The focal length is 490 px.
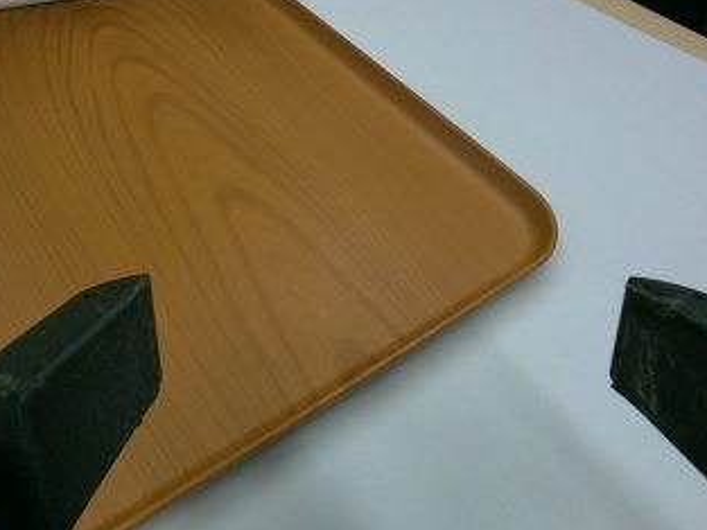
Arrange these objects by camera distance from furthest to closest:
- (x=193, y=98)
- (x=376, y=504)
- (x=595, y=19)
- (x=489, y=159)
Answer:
1. (x=595, y=19)
2. (x=193, y=98)
3. (x=489, y=159)
4. (x=376, y=504)

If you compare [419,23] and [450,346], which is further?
[419,23]

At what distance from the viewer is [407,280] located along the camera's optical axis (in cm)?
21.1

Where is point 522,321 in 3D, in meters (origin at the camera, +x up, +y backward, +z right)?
(-0.024, -0.208, 0.071)

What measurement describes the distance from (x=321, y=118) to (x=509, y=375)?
16.9 centimetres

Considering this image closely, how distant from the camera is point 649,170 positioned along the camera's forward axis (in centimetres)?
27.7

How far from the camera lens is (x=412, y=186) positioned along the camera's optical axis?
0.247 metres

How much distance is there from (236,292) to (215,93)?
0.460 feet

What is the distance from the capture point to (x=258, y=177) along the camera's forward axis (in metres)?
0.241

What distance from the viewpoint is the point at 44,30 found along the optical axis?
1.001 ft

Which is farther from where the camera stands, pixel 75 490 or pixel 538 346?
pixel 538 346

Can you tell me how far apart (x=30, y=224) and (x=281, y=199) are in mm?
110

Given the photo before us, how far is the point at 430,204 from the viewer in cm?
24.1

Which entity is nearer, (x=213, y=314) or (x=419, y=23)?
(x=213, y=314)

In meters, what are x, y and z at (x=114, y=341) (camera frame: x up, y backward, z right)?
(-0.012, -0.075, -0.037)

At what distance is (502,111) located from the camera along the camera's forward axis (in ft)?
0.983

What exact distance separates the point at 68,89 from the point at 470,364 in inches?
10.25

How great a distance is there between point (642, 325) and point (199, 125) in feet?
0.771

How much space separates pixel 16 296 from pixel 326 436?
0.133 m

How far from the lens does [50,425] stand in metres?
0.062

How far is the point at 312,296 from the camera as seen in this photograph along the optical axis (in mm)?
202

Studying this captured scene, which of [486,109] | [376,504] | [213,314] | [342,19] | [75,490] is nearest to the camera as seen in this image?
[75,490]

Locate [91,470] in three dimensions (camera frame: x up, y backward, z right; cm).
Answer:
(-3.0, -7.1, -3.9)
